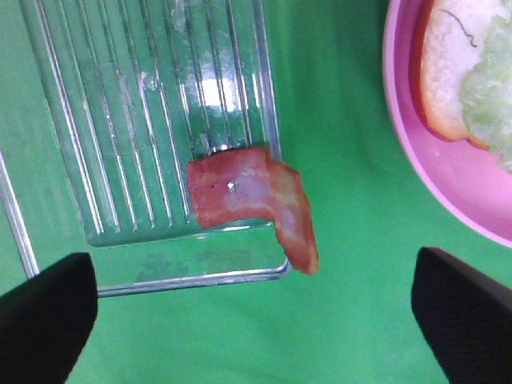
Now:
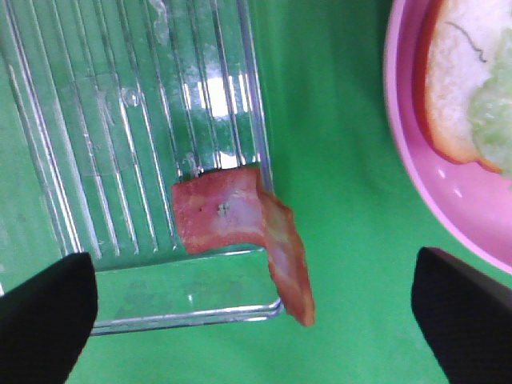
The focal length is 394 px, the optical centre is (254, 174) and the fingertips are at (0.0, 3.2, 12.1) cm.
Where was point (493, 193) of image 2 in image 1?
[482, 169]
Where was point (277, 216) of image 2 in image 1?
[285, 180]
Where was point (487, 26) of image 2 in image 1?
[478, 13]
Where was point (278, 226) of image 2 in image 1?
[286, 189]
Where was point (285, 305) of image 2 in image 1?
[291, 262]
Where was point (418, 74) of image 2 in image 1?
[414, 58]
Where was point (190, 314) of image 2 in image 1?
[204, 276]
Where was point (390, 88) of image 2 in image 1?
[389, 70]
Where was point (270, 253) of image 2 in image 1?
[278, 218]
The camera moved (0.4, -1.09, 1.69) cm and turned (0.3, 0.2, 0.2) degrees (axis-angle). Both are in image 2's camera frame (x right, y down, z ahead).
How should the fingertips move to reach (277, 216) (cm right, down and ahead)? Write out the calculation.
In image 1: (285, 180)
Lens distortion: small
Without the rotation = (285, 180) rotated by (-0.3, -0.2, -0.2) degrees = (284, 182)
Disparity in y = 182 − 216 = -34 px
Pixels from centre = 182 − 174 = 8 px
Depth = (focal length × move down − pixels from centre × move ahead) ÷ disparity = (394 × (-1.09) − 8 × 1.69) ÷ (-34) = (-429.46 − 13.52) ÷ (-34) = -442.98 ÷ (-34) = 13.0 cm
Right of the camera = (x − centre x) × depth ÷ focal length = (277 − 254) × 13.0 ÷ 394 = 0.8 cm
Down from the camera = (y − centre y) × depth ÷ focal length = (216 − 174) × 13.0 ÷ 394 = 1.4 cm
Offset = (right, down, depth) − fingertips = (0.8, 1.4, 13.0) − (0.0, 3.2, 12.1) = (0.8, -1.8, 0.9) cm
If I closed now, would that point be between the fingertips? maybe
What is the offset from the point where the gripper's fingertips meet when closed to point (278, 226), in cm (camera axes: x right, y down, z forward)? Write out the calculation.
In image 1: (286, 189)
Lens distortion: small
Without the rotation = (286, 189) rotated by (-0.3, -0.2, -0.2) degrees = (285, 191)
Disparity in y = 191 − 226 = -35 px
Pixels from centre = 191 − 174 = 17 px
Depth = (focal length × move down − pixels from centre × move ahead) ÷ disparity = (394 × (-1.09) − 17 × 1.69) ÷ (-35) = (-429.46 − 28.73) ÷ (-35) = -458.19 ÷ (-35) = 13.1 cm
Right of the camera = (x − centre x) × depth ÷ focal length = (278 − 254) × 13.1 ÷ 394 = 0.8 cm
Down from the camera = (y − centre y) × depth ÷ focal length = (226 − 174) × 13.1 ÷ 394 = 1.7 cm
Offset = (right, down, depth) − fingertips = (0.8, 1.7, 13.1) − (0.0, 3.2, 12.1) = (0.8, -1.5, 1.0) cm
If I closed now, would that point be between the fingertips? maybe
